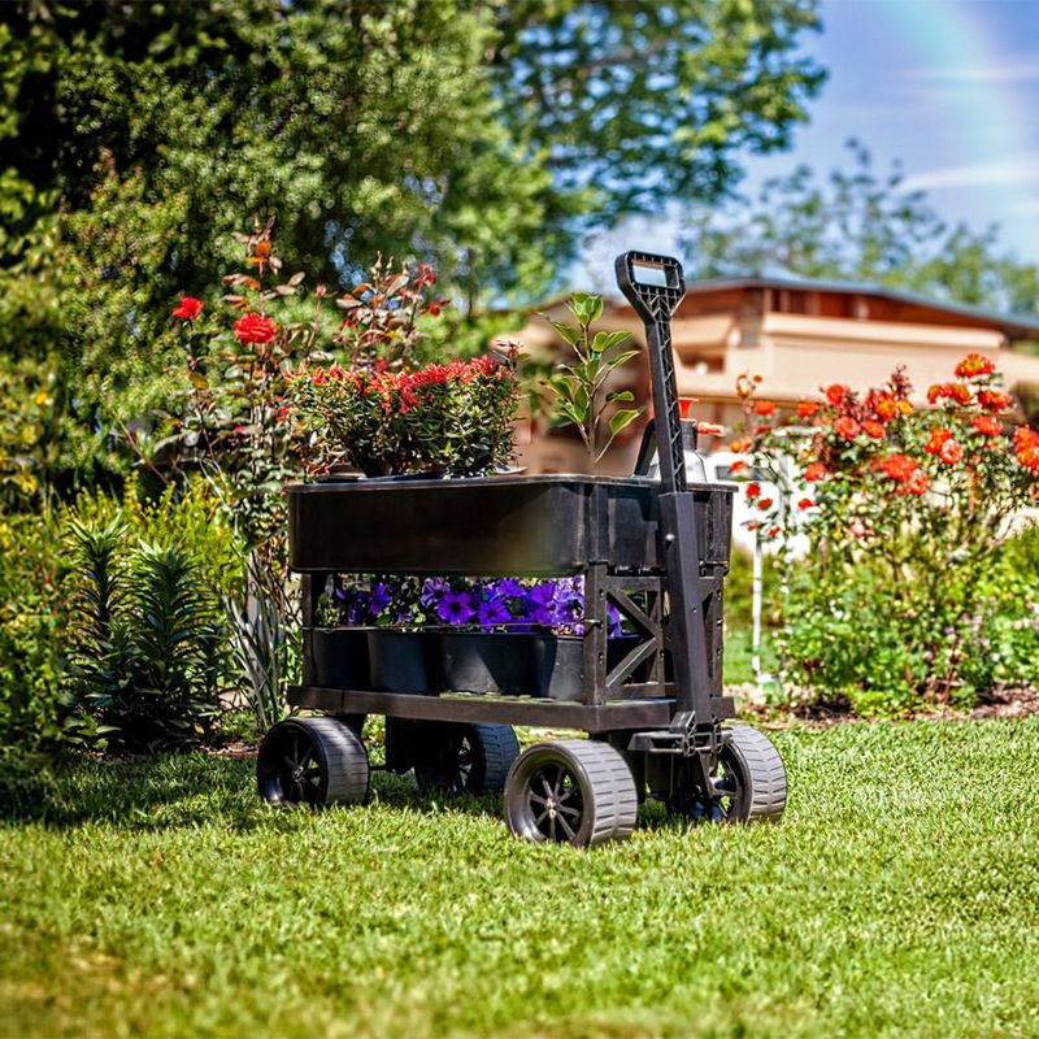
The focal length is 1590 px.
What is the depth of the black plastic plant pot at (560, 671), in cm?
534.4
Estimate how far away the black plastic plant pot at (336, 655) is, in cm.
595.3
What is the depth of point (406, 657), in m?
5.766
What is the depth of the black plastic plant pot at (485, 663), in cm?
560.9
